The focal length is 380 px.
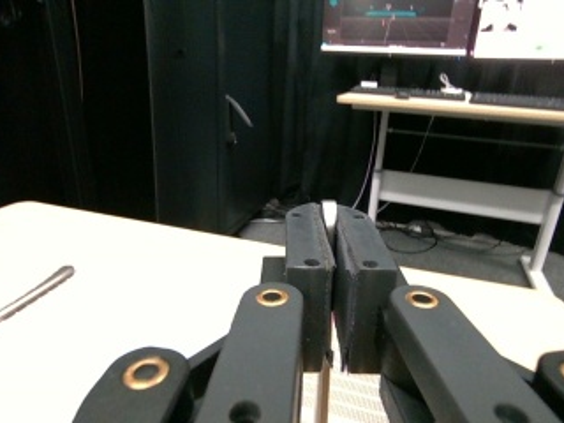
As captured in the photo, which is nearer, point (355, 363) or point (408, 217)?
point (355, 363)

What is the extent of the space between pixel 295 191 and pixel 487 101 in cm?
116.4

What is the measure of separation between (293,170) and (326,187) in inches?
9.14

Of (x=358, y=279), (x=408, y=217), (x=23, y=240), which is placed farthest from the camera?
(x=408, y=217)

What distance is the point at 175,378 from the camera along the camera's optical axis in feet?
0.175

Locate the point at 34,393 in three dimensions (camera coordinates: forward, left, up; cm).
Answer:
(28.9, 18.5, -13.7)

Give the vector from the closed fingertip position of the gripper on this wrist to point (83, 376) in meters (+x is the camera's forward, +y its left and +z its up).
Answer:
(0.192, 0.168, -0.124)

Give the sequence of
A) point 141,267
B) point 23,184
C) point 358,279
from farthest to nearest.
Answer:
point 23,184 → point 141,267 → point 358,279

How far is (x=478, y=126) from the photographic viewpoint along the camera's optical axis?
1692 millimetres

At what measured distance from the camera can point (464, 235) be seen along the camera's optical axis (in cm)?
197.8

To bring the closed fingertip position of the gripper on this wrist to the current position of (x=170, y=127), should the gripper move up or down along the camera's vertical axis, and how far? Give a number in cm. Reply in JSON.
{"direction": "up", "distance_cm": 33.7}

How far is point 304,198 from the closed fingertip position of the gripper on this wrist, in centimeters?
207.4

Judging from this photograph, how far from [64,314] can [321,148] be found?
1.781 meters

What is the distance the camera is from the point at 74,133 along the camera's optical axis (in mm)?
1417

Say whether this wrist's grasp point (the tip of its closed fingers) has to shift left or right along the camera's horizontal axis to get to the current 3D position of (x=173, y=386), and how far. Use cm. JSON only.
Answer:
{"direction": "left", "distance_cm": 2.6}

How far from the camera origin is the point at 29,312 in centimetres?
38.3

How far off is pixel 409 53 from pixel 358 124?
1.460 feet

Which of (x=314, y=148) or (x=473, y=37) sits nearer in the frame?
(x=473, y=37)

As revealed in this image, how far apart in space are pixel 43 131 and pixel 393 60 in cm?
145.2

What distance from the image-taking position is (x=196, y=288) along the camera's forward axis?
0.425 meters

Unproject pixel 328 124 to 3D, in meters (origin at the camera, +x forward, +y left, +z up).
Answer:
(2.000, -0.246, 0.456)

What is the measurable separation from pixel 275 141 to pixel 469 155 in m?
0.991

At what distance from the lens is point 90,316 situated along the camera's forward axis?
0.375 metres

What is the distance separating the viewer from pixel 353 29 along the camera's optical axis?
1.615 meters

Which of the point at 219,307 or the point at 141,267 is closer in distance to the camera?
the point at 219,307

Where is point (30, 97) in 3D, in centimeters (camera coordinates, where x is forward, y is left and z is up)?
(135.2, 87.6, 39.7)

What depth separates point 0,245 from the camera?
508 mm
